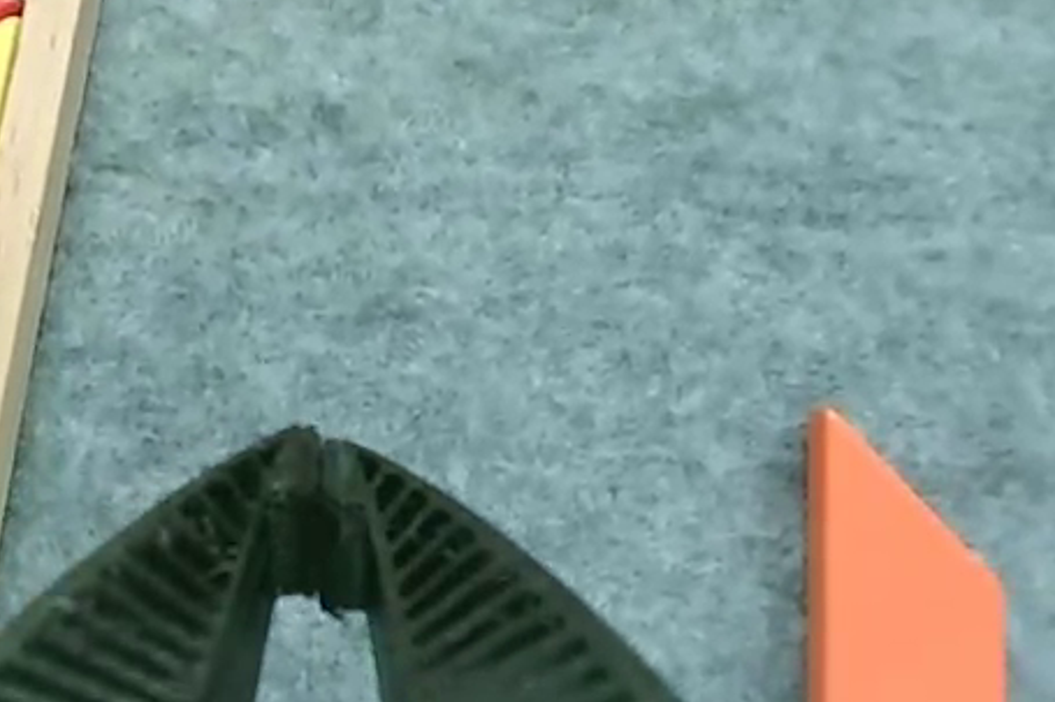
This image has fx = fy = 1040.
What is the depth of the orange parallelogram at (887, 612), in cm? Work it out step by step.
Physical span ≈ 2.7 cm
Edge pixels: (808, 612), (1005, 612)
Span in pixels = 1005 − 808 = 197 px
Distance from the camera = focal length × physical span / span in pixels = 1040 × 2.7 / 197 = 14.3 cm
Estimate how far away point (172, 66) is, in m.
0.179
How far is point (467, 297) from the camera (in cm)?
16.9
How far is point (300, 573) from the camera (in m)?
0.115
